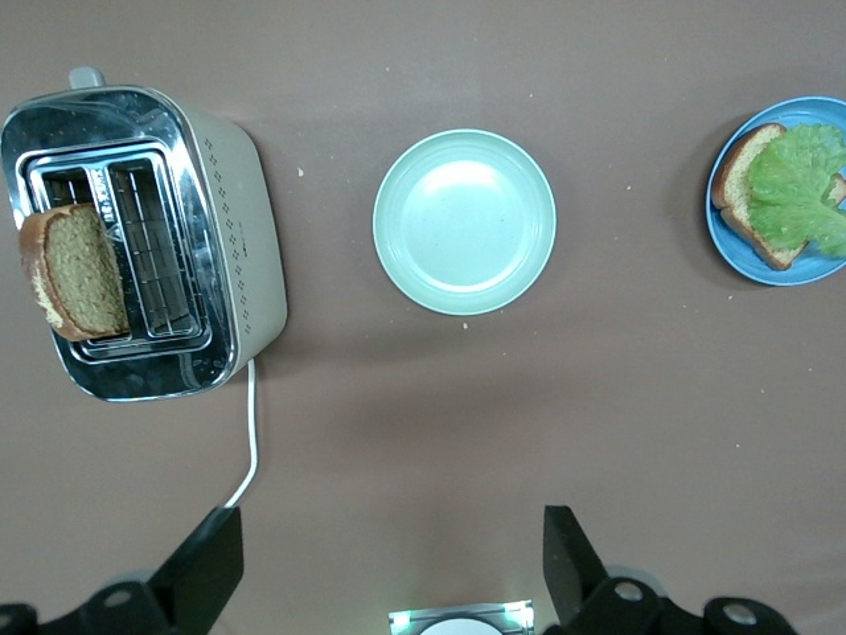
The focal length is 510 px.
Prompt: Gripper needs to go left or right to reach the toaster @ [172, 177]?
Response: left

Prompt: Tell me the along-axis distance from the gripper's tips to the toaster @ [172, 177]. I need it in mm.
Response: 241

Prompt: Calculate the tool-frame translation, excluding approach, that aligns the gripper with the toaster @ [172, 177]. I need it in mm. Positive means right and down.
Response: [-186, -153]

